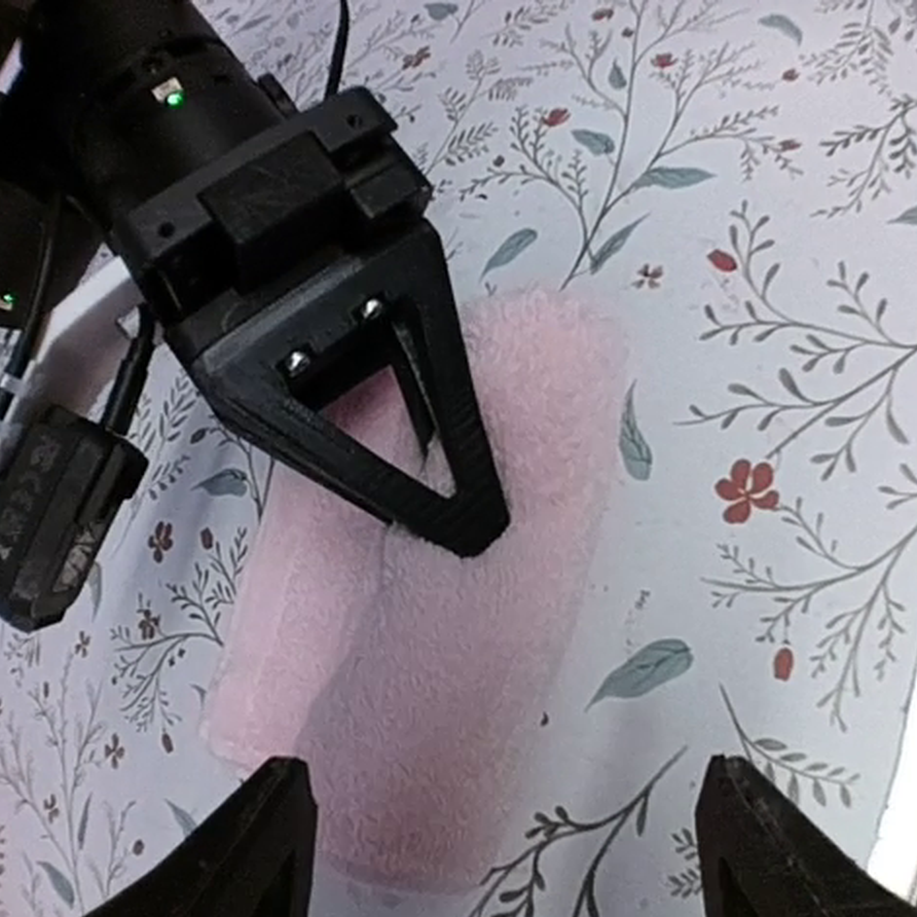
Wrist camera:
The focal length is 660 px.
Operator: For this frame, decide whether the end effector is aligned with the plain pink terry towel at (386,660) to within 4cm.
Robot: no
Operator: How far does the arm still need to advance before the fingertips are even with the plain pink terry towel at (386,660)? Answer in centimeters.
Robot: 9.0
